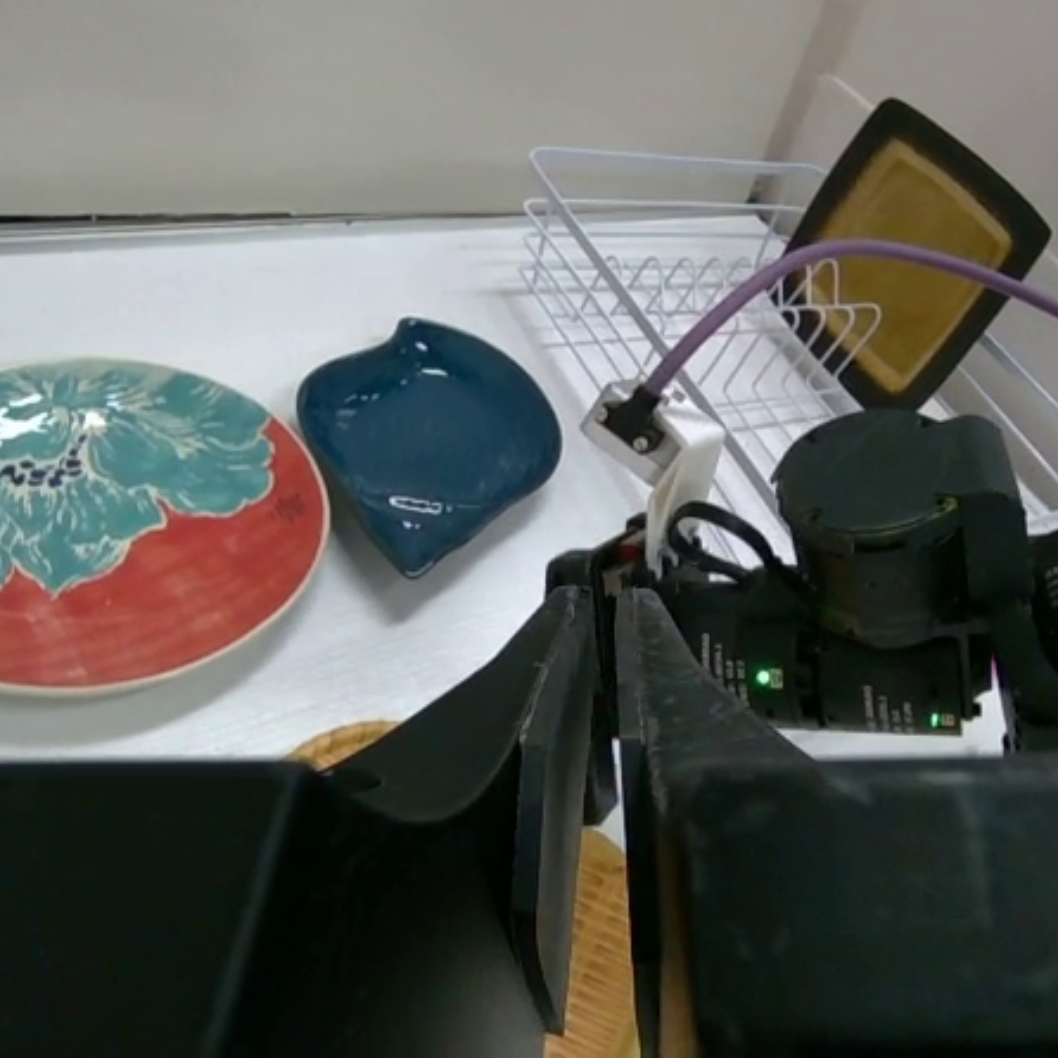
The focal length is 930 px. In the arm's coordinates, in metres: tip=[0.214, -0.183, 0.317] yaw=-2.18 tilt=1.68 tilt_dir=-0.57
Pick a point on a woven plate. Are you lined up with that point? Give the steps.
Woven plate: pixel (601, 1011)
Going straight down, the gripper lands: below the picture
Error right in the picture ≈ 0.092 m
Error up in the picture ≈ 0.032 m
Picture right, in the arm's axes = (cos(yaw), sin(yaw)) = (cos(-2.18), sin(-2.18)) = (-0.572, -0.820)
Picture up, in the arm's axes = (-sin(yaw), cos(yaw)) = (0.820, -0.572)
Move = error right × picture right + error up × picture up = 0.092 × (-0.572, -0.820) + 0.032 × (0.820, -0.572) = (-0.026, -0.094) m
Target = tip + move = (0.214, -0.183) + (-0.026, -0.094) = (0.188, -0.277) m
Length of the move = √((-0.026)² + (-0.094)²) = 0.098 m
Lined up (within 0.02 m)? 0.098 ≥ 0.02, so no
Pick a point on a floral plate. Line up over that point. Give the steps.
Floral plate: pixel (91, 523)
Going straight down, the gripper lands: below the picture
Error right in the picture ≈ -0.185 m
Error up in the picture ≈ 0.228 m
Picture right, in the arm's axes = (cos(yaw), sin(yaw)) = (cos(-2.18), sin(-2.18)) = (-0.572, -0.820)
Picture up, in the arm's axes = (-sin(yaw), cos(yaw)) = (0.820, -0.572)
Move = error right × picture right + error up × picture up = -0.185 × (-0.572, -0.820) + 0.228 × (0.820, -0.572) = (0.293, 0.021) m
Target = tip + move = (0.214, -0.183) + (0.293, 0.021) = (0.507, -0.162) m
Length of the move = √(0.293² + 0.021²) = 0.294 m
Lined up before the move (within 0.02 m)? 0.294 ≥ 0.02, so no
